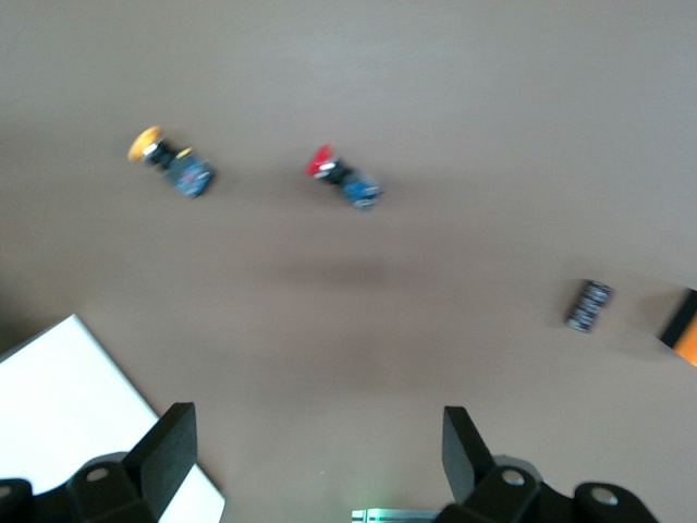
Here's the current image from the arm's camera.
[request] Is a red-capped button visible?
[reply] Yes.
[request] Under 290 millimeters from the camera, pixel (613, 112)?
[reply] No.
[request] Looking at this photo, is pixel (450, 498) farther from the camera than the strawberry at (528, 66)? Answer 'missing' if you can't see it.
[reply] missing
[request] Is there an orange box in view?
[reply] Yes.
[request] distance from camera to pixel (135, 114)?
[reply] Approx. 454 millimeters.
[request] What's the camera depth reading for the orange-capped button at (173, 165)? Answer 'missing' if you can't see it.
[reply] Approx. 445 millimeters.
